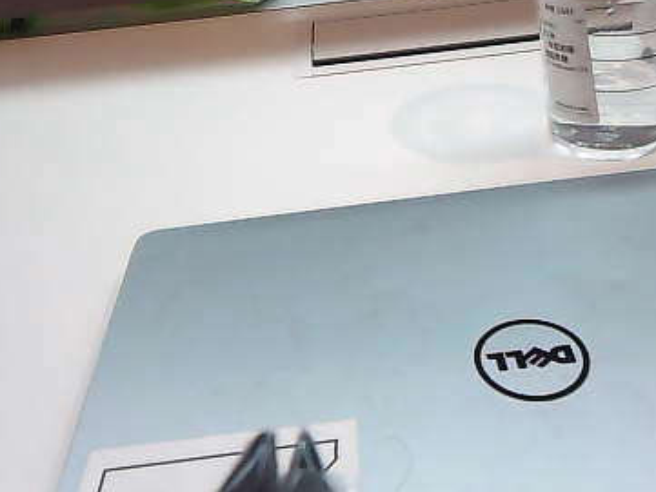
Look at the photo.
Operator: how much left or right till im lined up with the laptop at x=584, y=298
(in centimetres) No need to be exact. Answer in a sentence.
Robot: Compared with the fingertips, the laptop at x=584, y=298 sits off to the side by 9 cm to the right.
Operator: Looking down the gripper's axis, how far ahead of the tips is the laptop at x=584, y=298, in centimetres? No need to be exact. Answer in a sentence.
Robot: Moving straight along its axis, the tool tip reaches the level of the laptop at x=584, y=298 after 18 cm.
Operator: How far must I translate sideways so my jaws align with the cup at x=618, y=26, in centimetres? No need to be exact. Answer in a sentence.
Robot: Compared with the fingertips, the cup at x=618, y=26 sits off to the side by 13 cm to the right.
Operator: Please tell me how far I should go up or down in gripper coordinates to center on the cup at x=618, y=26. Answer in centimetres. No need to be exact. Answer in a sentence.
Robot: The TCP, moving up or down in the gripper's frame to center on the cup at x=618, y=26, needs to go 7 cm down.
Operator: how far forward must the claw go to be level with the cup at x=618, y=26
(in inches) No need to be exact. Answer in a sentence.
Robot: The forward distance from the fingertips along the tool axis to the cup at x=618, y=26 is 12 in.
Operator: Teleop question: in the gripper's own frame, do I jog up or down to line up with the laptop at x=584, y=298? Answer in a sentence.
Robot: For pointing at the laptop at x=584, y=298, the required vertical shift in the end effector's frame is down.
